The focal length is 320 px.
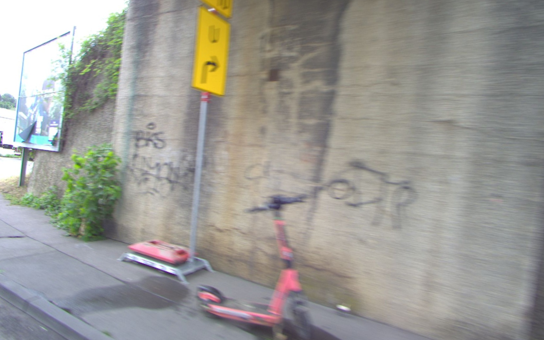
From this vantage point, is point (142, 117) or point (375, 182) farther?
point (142, 117)

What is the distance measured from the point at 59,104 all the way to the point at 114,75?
1.78 m

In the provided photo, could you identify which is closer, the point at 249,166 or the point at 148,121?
the point at 249,166

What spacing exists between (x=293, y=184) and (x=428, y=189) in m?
1.45

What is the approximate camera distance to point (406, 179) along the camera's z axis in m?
3.33

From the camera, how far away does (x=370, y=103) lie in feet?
11.6

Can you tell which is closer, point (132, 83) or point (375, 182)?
point (375, 182)

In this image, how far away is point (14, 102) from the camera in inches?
375

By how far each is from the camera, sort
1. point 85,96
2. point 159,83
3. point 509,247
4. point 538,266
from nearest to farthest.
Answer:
point 509,247, point 538,266, point 159,83, point 85,96

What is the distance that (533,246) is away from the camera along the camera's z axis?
9.27 feet

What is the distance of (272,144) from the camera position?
4035 mm

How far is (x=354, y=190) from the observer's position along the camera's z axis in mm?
3548

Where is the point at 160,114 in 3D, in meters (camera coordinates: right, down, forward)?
(-1.71, -0.83, 4.97)

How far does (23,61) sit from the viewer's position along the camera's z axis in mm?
9674

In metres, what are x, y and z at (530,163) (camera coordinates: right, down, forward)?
(2.26, -0.05, 2.90)

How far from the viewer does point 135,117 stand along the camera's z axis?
525 centimetres

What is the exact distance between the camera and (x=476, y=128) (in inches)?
122

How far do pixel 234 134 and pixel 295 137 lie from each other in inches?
34.8

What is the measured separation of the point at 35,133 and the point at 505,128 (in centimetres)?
1000

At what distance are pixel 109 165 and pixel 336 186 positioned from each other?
12.4ft

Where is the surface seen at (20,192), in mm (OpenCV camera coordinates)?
(-6935, 594, 8686)

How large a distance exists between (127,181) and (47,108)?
15.1ft

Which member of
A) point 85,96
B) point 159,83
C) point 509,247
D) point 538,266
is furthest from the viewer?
point 85,96
